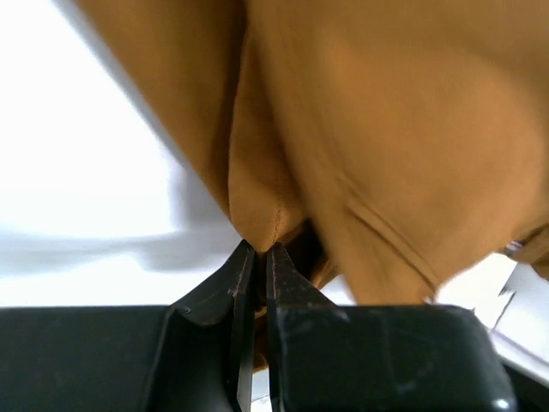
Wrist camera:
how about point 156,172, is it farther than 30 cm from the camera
Nope.

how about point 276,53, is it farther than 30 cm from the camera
Nope.

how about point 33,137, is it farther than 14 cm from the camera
Nope.

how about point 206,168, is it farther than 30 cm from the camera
Nope.

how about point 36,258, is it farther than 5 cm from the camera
Yep.

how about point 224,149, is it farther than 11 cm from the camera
Yep.

